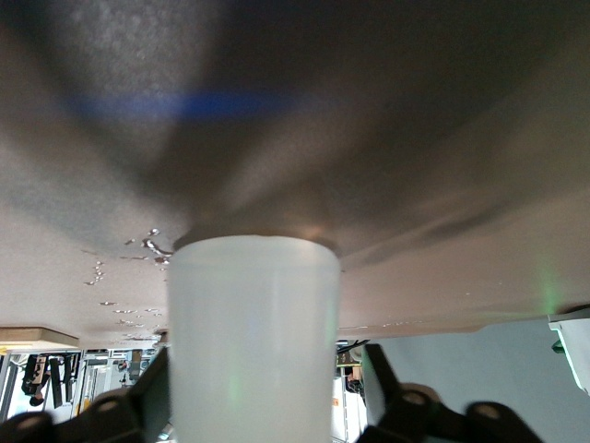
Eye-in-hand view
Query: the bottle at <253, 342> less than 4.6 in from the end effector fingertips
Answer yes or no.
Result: Yes
